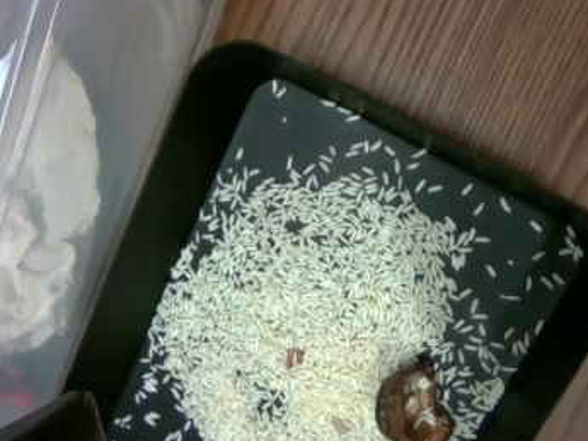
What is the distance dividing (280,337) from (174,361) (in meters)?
0.062

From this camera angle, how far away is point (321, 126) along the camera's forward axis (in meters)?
0.255

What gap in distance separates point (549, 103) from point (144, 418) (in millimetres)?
258

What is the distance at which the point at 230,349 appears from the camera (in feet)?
0.931

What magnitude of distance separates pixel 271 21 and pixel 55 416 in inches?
8.29

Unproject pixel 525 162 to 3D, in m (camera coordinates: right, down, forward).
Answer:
(0.099, -0.025, 0.225)

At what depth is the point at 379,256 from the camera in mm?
252

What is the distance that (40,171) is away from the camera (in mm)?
294

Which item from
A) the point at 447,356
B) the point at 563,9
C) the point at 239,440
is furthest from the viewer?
the point at 239,440

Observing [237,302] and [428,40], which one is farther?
[237,302]

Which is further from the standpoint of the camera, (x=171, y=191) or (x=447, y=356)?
(x=171, y=191)

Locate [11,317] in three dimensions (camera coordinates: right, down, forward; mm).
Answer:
(-137, 48, 288)

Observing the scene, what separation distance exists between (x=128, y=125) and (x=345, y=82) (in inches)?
4.25

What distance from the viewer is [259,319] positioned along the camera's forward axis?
0.276m

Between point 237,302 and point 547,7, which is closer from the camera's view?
point 547,7

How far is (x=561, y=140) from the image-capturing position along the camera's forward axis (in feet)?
0.720

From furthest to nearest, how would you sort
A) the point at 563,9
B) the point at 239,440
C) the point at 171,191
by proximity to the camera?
the point at 239,440 → the point at 171,191 → the point at 563,9

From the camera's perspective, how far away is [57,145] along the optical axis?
0.288 meters

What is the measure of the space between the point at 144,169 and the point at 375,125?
0.376ft

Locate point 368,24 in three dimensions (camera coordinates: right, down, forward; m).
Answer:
(0.034, -0.087, 0.242)

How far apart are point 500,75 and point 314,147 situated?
88 mm

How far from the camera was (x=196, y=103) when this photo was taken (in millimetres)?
241

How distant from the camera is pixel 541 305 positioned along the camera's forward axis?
0.230m
